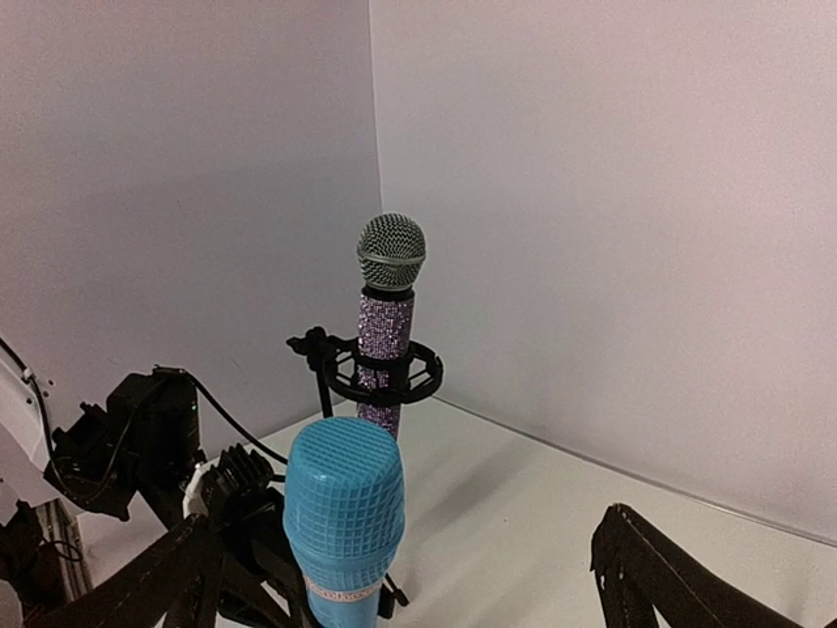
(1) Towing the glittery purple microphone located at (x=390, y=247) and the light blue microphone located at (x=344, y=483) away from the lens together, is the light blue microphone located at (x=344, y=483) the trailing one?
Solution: Yes
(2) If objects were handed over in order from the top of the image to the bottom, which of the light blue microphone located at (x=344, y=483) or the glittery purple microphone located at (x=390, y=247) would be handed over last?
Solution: The light blue microphone
